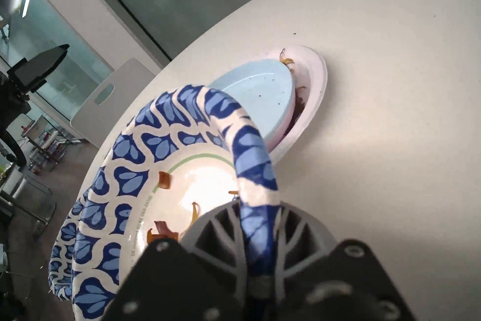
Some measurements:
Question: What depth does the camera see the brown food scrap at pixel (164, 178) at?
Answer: Along the camera's viewing axis, the brown food scrap at pixel (164, 178) is 210 mm out.

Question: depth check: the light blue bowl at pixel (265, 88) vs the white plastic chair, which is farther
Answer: Of the light blue bowl at pixel (265, 88) and the white plastic chair, the one sitting further away is the white plastic chair.

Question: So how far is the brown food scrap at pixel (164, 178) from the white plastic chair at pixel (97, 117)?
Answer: The actual distance between the brown food scrap at pixel (164, 178) and the white plastic chair at pixel (97, 117) is close to 1022 mm.

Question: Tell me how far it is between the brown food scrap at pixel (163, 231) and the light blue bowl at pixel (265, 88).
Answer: The 3D distance between the brown food scrap at pixel (163, 231) and the light blue bowl at pixel (265, 88) comes to 199 mm.

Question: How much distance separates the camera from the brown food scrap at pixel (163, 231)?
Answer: The brown food scrap at pixel (163, 231) has a depth from the camera of 193 mm.

